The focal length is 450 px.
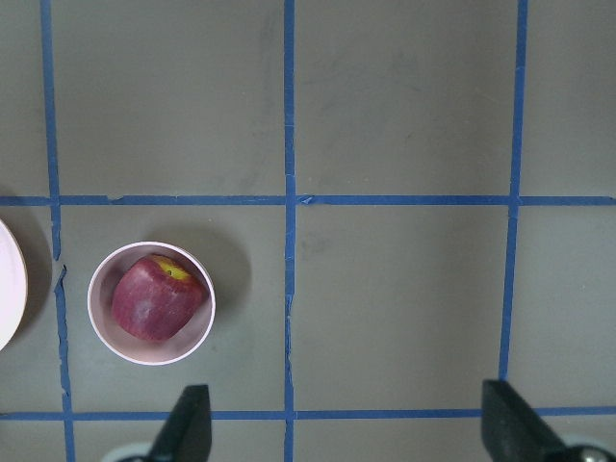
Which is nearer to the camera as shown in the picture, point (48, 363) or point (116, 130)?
point (116, 130)

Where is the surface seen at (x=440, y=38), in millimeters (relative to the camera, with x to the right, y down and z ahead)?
(131, -195, 447)

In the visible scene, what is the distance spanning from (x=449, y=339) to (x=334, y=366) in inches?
5.05

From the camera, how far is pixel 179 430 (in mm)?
117

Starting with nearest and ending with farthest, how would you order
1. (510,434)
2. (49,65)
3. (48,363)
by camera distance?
1. (510,434)
2. (49,65)
3. (48,363)

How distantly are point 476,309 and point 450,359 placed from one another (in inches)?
2.45

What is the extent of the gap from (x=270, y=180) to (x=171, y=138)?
10.9cm

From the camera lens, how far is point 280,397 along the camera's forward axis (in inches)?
19.38

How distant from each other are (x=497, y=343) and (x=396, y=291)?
128 mm

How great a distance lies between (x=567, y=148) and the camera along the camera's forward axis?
46.5 centimetres

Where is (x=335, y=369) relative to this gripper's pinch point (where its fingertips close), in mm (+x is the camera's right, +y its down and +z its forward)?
(16, 92, 329)

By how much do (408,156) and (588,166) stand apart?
191 mm

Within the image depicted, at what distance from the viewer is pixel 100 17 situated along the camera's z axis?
43.7 centimetres

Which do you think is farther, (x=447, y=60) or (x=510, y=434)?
(x=447, y=60)

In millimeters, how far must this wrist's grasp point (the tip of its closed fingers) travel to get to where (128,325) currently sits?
306

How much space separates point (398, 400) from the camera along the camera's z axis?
0.496m

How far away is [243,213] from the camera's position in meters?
0.465

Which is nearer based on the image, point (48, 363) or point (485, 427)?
point (485, 427)

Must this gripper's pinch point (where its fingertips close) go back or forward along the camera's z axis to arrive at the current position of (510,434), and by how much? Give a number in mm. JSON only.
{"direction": "back", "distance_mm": 35}

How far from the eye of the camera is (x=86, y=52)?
44.1 centimetres

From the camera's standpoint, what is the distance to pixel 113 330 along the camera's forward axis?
0.431 metres

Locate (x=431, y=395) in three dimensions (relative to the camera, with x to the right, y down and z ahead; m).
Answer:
(0.136, 0.181, 0.495)

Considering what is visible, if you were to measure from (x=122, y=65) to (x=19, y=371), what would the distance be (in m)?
0.343

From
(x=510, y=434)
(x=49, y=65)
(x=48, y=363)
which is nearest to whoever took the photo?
(x=510, y=434)

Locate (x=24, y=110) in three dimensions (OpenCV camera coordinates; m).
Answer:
(-0.286, -0.123, 0.447)

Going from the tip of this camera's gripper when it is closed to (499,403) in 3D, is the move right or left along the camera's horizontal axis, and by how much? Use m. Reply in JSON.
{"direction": "right", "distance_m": 0.044}

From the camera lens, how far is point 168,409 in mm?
491
